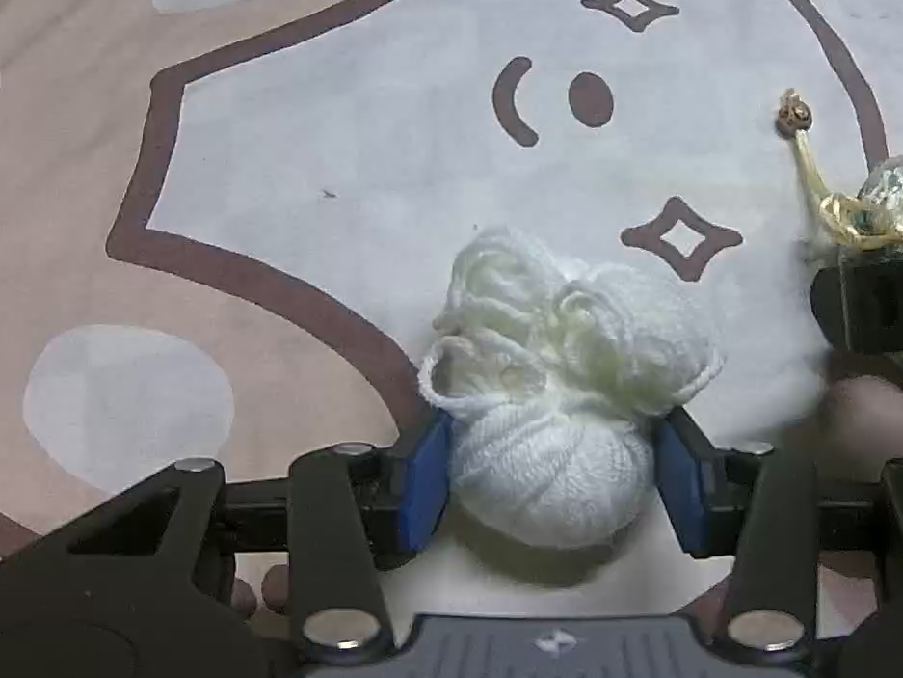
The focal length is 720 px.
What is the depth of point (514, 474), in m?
0.130
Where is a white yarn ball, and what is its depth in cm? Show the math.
Pixel: (552, 359)
Edges: (512, 535), (604, 265)
Span in the image = √((604 - 512)² + (535 - 265)²) = 285 px
Real span ≈ 5.6 cm
Distance = focal length · real span / span in the image = 720 · 5.6 / 285 = 14.1 cm
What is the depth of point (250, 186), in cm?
19.7
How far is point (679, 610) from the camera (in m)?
0.157
